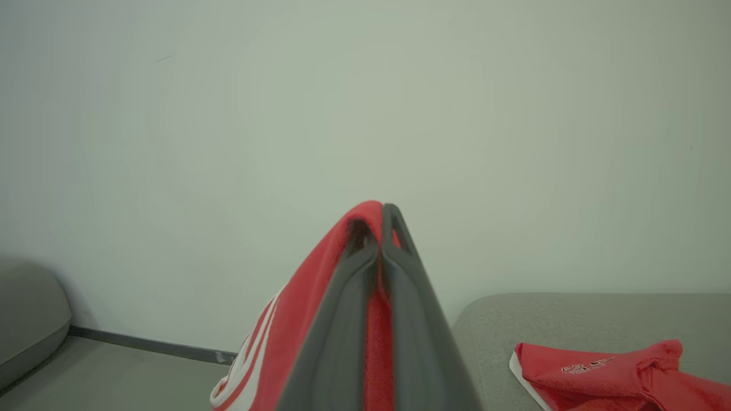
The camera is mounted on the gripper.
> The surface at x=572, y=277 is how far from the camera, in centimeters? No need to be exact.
It's about 51 centimeters away.
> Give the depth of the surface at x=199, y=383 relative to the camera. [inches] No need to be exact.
I'd estimate 30 inches.
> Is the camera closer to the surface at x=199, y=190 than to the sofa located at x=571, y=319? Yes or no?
no
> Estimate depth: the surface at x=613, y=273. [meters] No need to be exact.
Approximately 0.49 meters.
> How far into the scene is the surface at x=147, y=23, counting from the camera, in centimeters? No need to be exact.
55 centimeters from the camera.
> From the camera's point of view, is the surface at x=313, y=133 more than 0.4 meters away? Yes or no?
yes
